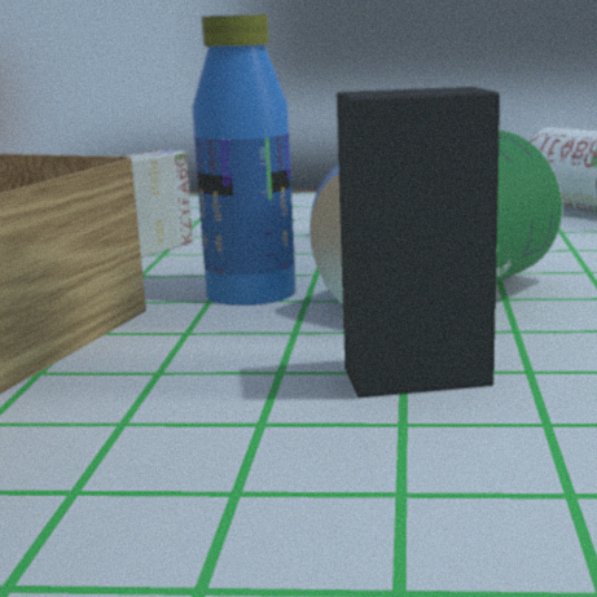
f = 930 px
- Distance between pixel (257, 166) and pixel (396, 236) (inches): 5.1
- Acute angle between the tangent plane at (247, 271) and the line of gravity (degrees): 1
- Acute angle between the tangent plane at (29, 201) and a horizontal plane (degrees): 90
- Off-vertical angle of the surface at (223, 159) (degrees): 0
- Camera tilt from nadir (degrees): 73
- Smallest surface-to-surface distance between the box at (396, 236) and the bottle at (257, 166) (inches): 3.8
